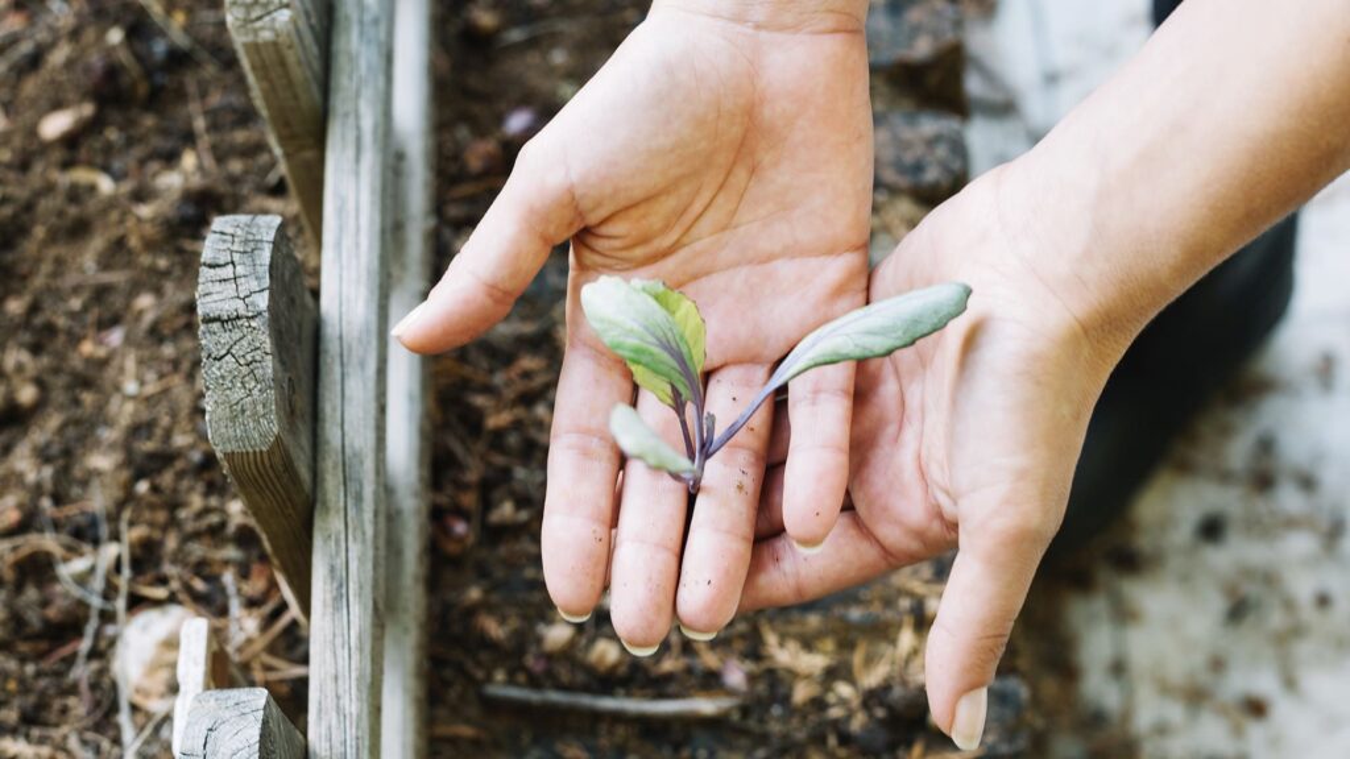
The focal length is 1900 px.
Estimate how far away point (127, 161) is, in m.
0.76
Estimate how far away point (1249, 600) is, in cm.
82.9
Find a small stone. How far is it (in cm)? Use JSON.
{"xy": [150, 655], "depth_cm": 66.2}
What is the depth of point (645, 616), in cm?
56.6
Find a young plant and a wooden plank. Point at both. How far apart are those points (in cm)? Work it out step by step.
Young plant: pixel (682, 359), depth ≈ 55.6 cm
Wooden plank: pixel (263, 384), depth ≈ 55.2 cm
Difference across the image ≈ 12.2 cm
Depth difference = 55.6 - 55.2 = 0.4 cm
Total distance = √(difference across the image² + depth difference²) = √(12.2² + 0.4²) = 12.2 cm
